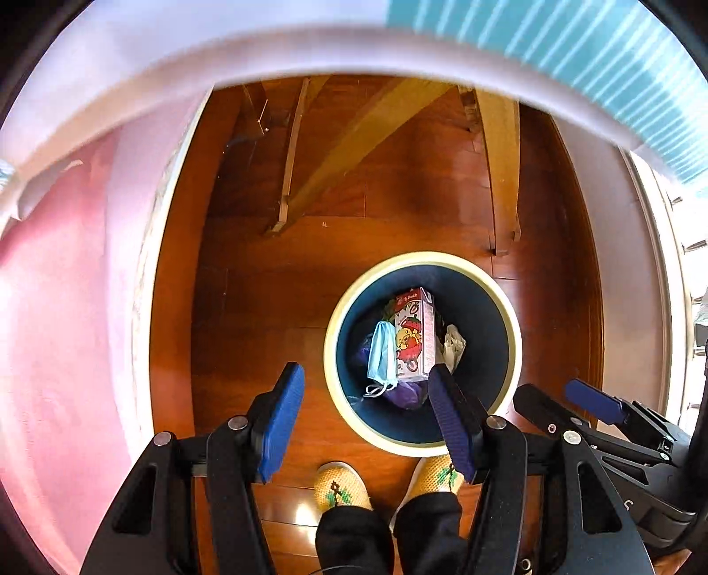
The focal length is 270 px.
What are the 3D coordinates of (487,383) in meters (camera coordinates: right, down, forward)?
(0.171, 0.112, 0.338)

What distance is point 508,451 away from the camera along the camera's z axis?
0.199 feet

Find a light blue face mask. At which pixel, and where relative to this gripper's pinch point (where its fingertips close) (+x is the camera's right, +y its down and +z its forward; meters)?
[382,354], offset (0.025, 0.035, 0.232)

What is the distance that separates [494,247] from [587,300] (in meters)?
0.330

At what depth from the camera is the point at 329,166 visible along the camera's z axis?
305 mm

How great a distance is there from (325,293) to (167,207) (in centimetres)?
34.2

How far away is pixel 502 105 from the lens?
17.4cm

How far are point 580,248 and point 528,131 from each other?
0.419 m

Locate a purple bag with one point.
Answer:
(409, 394)

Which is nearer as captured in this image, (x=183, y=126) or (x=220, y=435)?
(x=220, y=435)

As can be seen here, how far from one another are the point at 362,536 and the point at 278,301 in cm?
47.5

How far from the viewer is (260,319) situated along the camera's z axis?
1.704 feet

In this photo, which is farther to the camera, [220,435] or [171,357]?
[171,357]

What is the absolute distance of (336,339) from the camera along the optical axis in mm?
292

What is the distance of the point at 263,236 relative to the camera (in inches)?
21.06

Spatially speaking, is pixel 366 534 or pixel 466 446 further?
pixel 366 534

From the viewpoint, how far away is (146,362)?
0.778ft

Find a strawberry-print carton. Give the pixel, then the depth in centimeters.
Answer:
(414, 336), 35.8 centimeters

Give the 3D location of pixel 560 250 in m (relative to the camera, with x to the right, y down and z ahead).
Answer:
(0.533, -0.142, 0.590)

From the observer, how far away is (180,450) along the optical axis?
0.064 meters
